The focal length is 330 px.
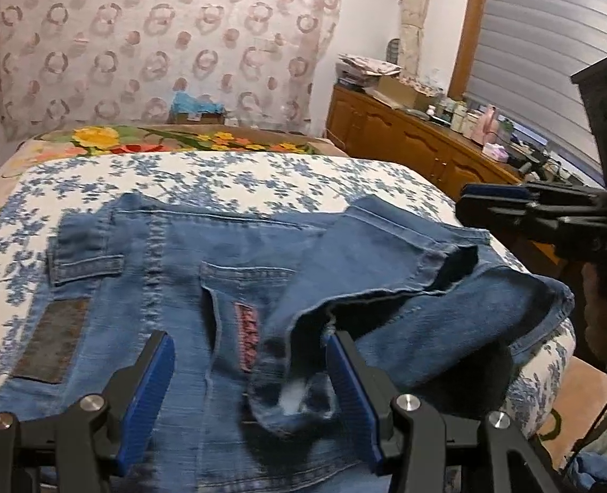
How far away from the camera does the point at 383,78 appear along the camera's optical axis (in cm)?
186.8

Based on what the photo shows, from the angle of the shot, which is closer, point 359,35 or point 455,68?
point 455,68

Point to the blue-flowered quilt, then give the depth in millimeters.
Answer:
[255, 178], 423 millimeters

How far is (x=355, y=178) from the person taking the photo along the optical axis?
0.511 metres

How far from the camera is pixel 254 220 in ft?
0.877

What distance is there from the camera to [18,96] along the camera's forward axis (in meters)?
1.276

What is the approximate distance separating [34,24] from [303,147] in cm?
178.3

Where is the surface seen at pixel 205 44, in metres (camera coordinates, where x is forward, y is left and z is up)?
(1.713, 0.562, 1.277)

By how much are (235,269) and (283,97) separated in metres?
2.160

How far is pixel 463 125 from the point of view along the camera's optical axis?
1693 millimetres

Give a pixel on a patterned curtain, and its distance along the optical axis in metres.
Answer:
(160, 24), 1.500 metres

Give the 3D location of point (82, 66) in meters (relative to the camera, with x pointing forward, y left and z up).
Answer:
(1.413, 1.265, 1.110)

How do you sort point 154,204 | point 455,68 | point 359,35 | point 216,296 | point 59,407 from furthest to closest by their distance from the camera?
point 359,35 → point 455,68 → point 154,204 → point 216,296 → point 59,407

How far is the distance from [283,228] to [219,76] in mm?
2006

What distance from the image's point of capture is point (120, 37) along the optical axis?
1428 millimetres

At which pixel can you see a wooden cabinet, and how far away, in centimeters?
(404,141), 175.8 centimeters

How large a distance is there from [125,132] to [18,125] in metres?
1.086

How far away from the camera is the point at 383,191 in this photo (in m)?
0.498

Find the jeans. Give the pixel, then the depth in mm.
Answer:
(170, 306), 186 mm

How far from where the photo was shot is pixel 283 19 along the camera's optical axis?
177.8 cm
